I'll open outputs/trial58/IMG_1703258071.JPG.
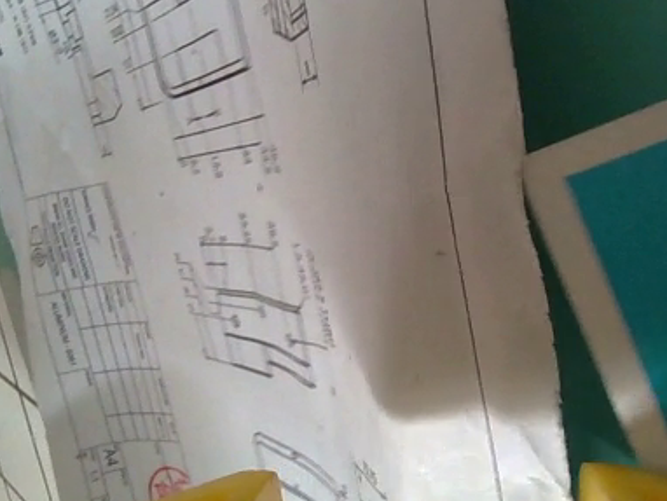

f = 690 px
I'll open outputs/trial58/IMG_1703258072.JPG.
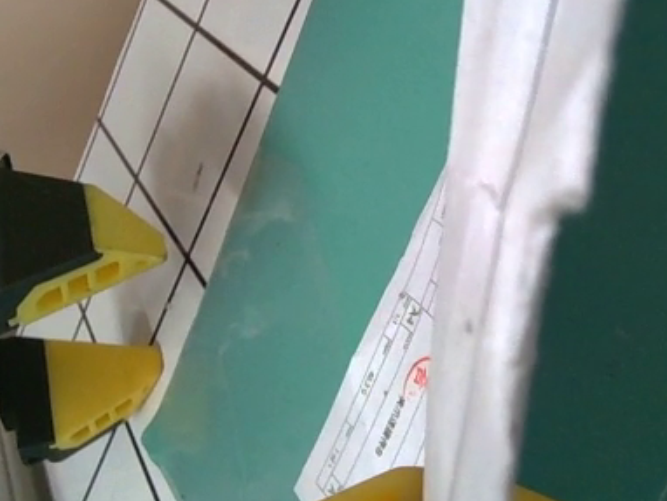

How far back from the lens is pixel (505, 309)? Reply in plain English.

Seen from the camera, pixel (505, 309) lies at a depth of 6.0 cm.

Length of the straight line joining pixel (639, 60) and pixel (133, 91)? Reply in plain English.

From pixel (639, 60) to pixel (133, 91) it is 37.4 cm.

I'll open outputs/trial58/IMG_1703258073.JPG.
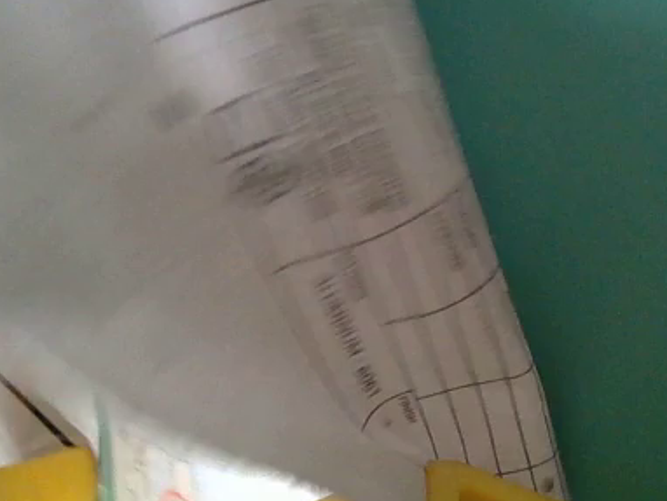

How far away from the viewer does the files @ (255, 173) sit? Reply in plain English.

Seen from the camera, the files @ (255, 173) lie at a depth of 14.1 cm.

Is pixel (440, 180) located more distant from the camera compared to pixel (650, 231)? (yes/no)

Yes

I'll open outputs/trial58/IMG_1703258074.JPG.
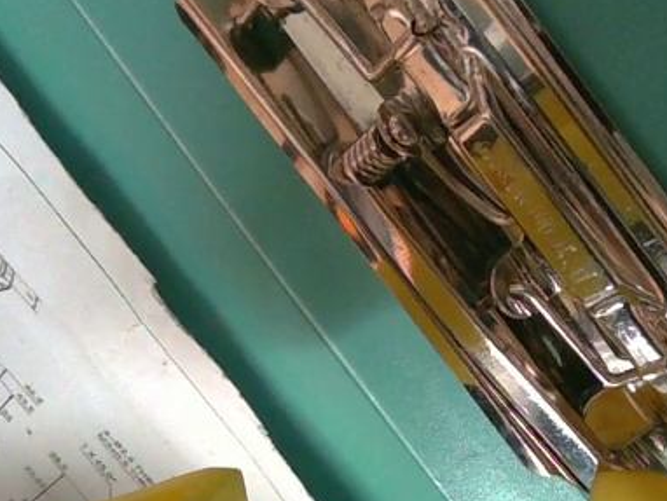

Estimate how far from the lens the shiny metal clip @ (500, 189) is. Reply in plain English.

The z-distance from the camera to the shiny metal clip @ (500, 189) is 8.2 cm.

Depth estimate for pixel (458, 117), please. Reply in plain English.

The image puts pixel (458, 117) at a depth of 8.1 cm.

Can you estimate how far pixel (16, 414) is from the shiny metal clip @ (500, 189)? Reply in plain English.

As the crow flies, the shiny metal clip @ (500, 189) to pixel (16, 414) is 13.9 cm.

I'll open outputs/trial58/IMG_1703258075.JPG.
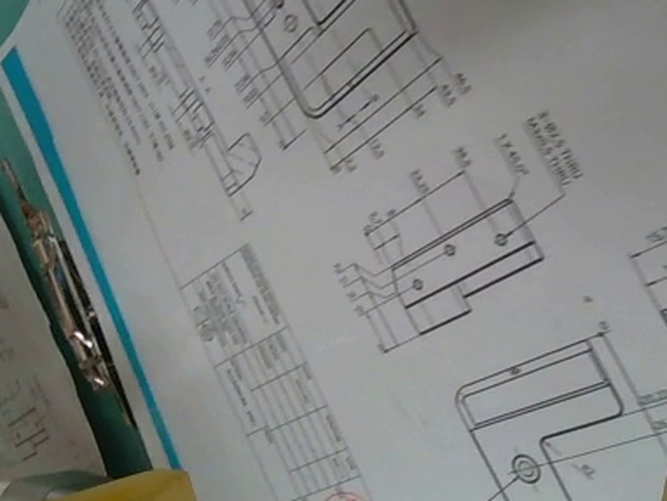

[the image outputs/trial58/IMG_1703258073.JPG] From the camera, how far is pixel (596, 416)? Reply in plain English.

The estimated depth of pixel (596, 416) from the camera is 9.2 cm.

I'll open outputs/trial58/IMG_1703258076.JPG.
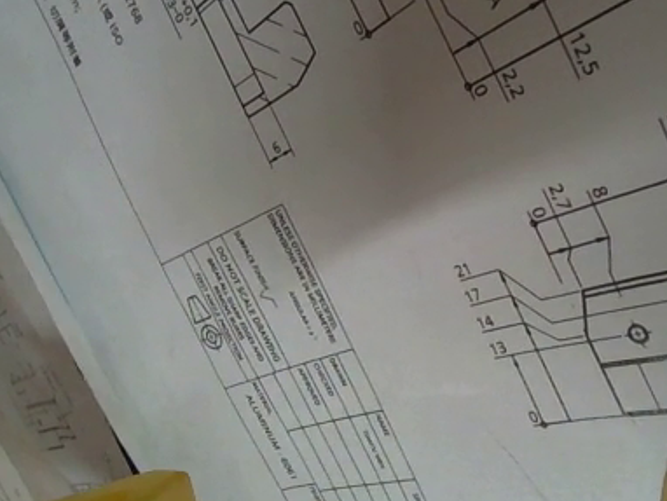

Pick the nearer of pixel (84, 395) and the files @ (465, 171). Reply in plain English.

Between pixel (84, 395) and the files @ (465, 171), the one closer to the camera is the files @ (465, 171).

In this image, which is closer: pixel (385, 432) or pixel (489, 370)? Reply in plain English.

Of pixel (385, 432) and pixel (489, 370), nearest the camera position is pixel (489, 370).

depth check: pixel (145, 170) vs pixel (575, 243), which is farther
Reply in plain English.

Of pixel (145, 170) and pixel (575, 243), the one with the larger depth is pixel (145, 170).

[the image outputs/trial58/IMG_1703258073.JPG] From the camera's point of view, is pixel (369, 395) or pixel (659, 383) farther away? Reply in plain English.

Of pixel (659, 383) and pixel (369, 395), the more distant from the viewpoint is pixel (369, 395).

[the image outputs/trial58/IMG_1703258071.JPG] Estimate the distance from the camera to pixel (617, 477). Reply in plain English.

Along the camera's viewing axis, pixel (617, 477) is 7.9 cm out.

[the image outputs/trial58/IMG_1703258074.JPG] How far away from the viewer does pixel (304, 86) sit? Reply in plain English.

The distance from the camera to pixel (304, 86) is 9.1 cm.

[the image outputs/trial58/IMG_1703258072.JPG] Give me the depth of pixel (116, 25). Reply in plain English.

The estimated depth of pixel (116, 25) from the camera is 54.6 cm.

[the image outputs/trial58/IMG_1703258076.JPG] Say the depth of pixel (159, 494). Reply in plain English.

In camera coordinates, pixel (159, 494) has a depth of 8.5 cm.

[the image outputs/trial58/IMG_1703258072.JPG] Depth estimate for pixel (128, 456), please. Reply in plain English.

From the lens, pixel (128, 456) is about 38.4 cm away.

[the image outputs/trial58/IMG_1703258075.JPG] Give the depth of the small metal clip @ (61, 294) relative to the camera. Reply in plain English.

The small metal clip @ (61, 294) is at a depth of 31.4 cm.

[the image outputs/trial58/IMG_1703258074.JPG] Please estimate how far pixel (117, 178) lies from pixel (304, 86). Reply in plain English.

Straight-line distance, pixel (117, 178) to pixel (304, 86): 4.6 cm.

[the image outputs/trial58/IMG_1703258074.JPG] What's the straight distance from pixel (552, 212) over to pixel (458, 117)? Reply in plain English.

The segment joining pixel (552, 212) and pixel (458, 117) has a length of 1.6 cm.

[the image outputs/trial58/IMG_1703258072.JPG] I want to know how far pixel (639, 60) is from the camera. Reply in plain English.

The distance from the camera to pixel (639, 60) is 17.4 cm.

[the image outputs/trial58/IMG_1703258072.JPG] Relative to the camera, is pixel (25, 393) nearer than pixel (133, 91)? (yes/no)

Yes

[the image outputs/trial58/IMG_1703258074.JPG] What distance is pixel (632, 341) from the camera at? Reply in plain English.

The distance between the lens and pixel (632, 341) is 8.2 cm.

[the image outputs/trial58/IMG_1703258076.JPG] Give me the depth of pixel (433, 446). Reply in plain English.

Pixel (433, 446) sits 12.2 cm from the camera.

